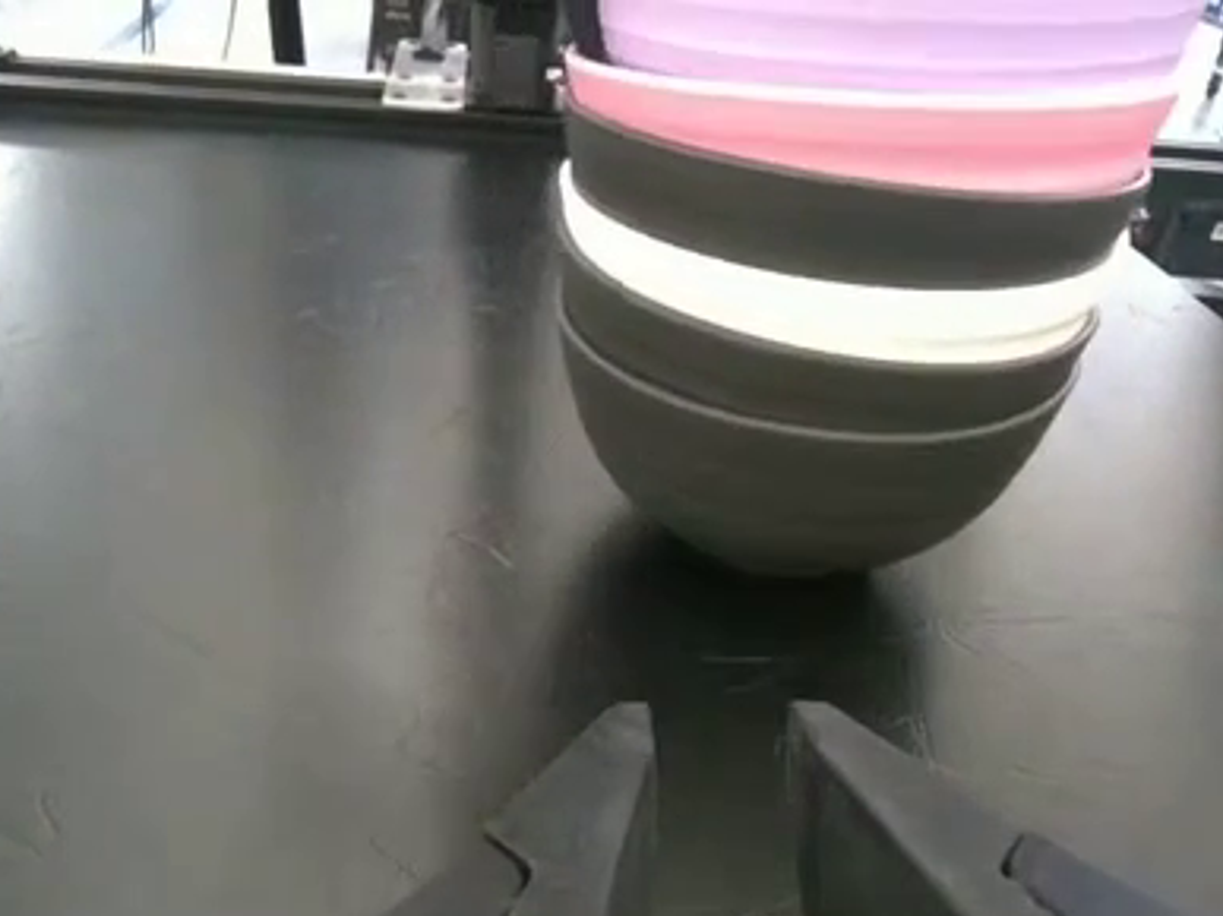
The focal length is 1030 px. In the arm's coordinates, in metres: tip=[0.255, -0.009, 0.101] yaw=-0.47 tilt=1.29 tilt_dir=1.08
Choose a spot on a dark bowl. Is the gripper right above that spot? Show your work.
Dark bowl: pixel (788, 475)
Spot straight below the gripper: below the image
Offset right in the image: about 0.030 m
Offset up in the image: about 0.137 m
Image right, in the arm's axes = (cos(yaw), sin(yaw)) = (cos(-0.47), sin(-0.47)) = (0.892, -0.453)
Image up, in the arm's axes = (-sin(yaw), cos(yaw)) = (0.453, 0.892)
Move = offset right * image right + offset up * image up = 0.030 * (0.892, -0.453) + 0.137 * (0.453, 0.892) = (0.089, 0.109) m
New position = tip + move = (0.255, -0.009) + (0.089, 0.109) = (0.344, 0.100) m
Distance to move = sqrt(0.089^2 + 0.109^2) = 0.141 m
Lined up (within 0.02 m)? 0.141 >= 0.02, so no
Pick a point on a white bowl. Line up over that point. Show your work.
White bowl: pixel (813, 307)
Spot straight below the gripper: below the image
Offset right in the image: about 0.029 m
Offset up in the image: about 0.137 m
Image right, in the arm's axes = (cos(yaw), sin(yaw)) = (cos(-0.47), sin(-0.47)) = (0.892, -0.453)
Image up, in the arm's axes = (-sin(yaw), cos(yaw)) = (0.453, 0.892)
Move = offset right * image right + offset up * image up = 0.029 * (0.892, -0.453) + 0.137 * (0.453, 0.892) = (0.088, 0.109) m
New position = tip + move = (0.255, -0.009) + (0.088, 0.109) = (0.343, 0.100) m
Distance to move = sqrt(0.088^2 + 0.109^2) = 0.140 m
Lined up before moving (within 0.02 m)? 0.140 >= 0.02, so no
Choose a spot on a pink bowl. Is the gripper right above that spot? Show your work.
Pink bowl: pixel (873, 134)
Spot straight below the gripper: below the image
Offset right in the image: about 0.034 m
Offset up in the image: about 0.137 m
Image right, in the arm's axes = (cos(yaw), sin(yaw)) = (cos(-0.47), sin(-0.47)) = (0.892, -0.453)
Image up, in the arm's axes = (-sin(yaw), cos(yaw)) = (0.453, 0.892)
Move = offset right * image right + offset up * image up = 0.034 * (0.892, -0.453) + 0.137 * (0.453, 0.892) = (0.092, 0.107) m
New position = tip + move = (0.255, -0.009) + (0.092, 0.107) = (0.347, 0.098) m
Distance to move = sqrt(0.092^2 + 0.107^2) = 0.141 m
Lined up (within 0.02 m)? 0.141 >= 0.02, so no
